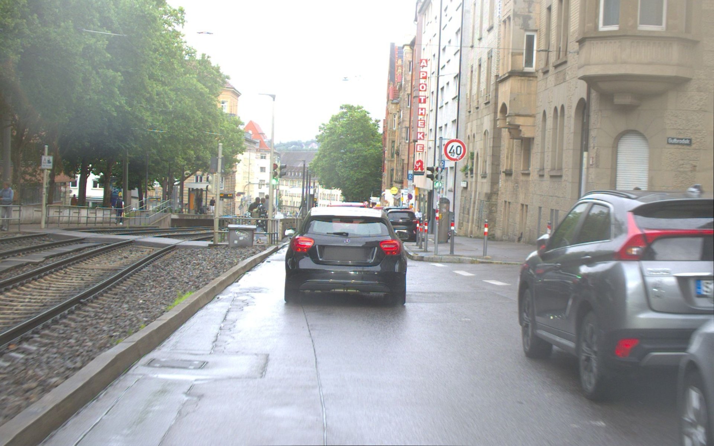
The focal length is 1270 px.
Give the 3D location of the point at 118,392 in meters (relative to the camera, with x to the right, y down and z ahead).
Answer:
(-1.83, 1.34, 9.86)

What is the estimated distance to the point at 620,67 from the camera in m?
30.7

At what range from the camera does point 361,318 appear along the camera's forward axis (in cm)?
1617

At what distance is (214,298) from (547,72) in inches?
1081

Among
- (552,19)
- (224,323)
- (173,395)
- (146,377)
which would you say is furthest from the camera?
(552,19)

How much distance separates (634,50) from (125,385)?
22649mm

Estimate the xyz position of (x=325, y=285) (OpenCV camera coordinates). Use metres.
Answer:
(-0.40, 0.92, 17.54)

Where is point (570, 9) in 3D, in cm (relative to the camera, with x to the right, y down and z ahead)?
(666, -639, 3930)

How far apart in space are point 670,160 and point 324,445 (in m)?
24.6

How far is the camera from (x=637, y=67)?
3035 cm

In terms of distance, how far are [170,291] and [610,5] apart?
52.1 ft

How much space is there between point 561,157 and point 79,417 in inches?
1268

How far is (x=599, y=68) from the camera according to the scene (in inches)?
1226

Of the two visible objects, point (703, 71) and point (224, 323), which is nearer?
point (224, 323)

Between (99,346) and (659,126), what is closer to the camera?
(99,346)

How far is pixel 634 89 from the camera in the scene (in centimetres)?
3094

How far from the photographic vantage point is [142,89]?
3030 inches

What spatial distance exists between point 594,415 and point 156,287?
12.8m

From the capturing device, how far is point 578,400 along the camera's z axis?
975 centimetres

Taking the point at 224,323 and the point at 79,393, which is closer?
the point at 79,393

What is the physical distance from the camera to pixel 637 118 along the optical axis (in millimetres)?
31777

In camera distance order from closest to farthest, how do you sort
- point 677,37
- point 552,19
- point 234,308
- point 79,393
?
1. point 79,393
2. point 234,308
3. point 677,37
4. point 552,19

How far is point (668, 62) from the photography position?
30.3 metres
